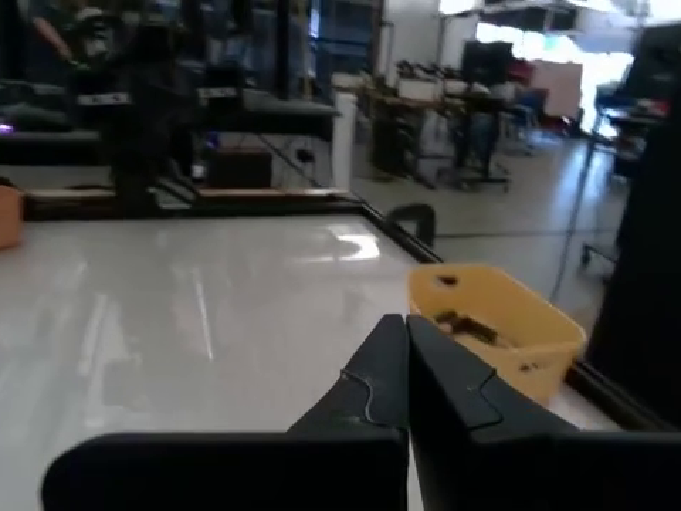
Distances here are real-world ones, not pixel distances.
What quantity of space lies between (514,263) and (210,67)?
8.803ft

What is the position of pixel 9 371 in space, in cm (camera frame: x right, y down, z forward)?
(-25.1, 8.8, 35.6)

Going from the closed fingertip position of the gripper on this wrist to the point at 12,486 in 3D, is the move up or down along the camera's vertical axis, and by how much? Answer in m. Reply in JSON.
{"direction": "down", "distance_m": 0.112}

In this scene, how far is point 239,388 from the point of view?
360 mm

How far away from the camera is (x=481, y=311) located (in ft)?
1.570

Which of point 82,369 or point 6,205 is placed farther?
point 6,205

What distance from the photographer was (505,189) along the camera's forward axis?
4.832 meters

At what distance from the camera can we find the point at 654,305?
1328 mm

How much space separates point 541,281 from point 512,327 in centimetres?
244.3

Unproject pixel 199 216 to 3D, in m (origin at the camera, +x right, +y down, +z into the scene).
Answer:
(-0.219, -0.061, 0.727)

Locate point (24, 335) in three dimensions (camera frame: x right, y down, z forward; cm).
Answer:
(-26.9, 6.8, 40.0)

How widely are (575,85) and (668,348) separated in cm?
496.3

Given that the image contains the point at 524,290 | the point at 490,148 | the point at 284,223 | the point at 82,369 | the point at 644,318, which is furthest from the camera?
the point at 490,148

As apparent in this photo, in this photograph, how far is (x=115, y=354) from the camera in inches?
15.21

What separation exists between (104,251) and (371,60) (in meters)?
5.105

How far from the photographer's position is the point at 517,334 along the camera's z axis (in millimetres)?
433

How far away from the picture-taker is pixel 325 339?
43.1 cm

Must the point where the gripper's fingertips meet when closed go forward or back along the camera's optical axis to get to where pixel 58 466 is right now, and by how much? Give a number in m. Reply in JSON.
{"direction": "back", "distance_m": 0.072}

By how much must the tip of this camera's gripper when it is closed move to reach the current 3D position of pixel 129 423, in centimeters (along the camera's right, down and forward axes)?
(-15.7, 9.5, 20.7)

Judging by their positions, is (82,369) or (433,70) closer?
(82,369)

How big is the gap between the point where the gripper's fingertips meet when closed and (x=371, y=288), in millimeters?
432

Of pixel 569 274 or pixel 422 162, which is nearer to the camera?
pixel 569 274

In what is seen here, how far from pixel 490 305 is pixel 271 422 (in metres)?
0.259

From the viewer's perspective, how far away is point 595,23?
5.086 metres

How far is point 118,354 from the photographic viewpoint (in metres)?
0.387

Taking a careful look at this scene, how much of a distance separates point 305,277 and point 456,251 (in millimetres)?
2600

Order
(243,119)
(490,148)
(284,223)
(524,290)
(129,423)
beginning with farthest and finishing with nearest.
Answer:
(490,148) > (243,119) > (284,223) > (524,290) > (129,423)
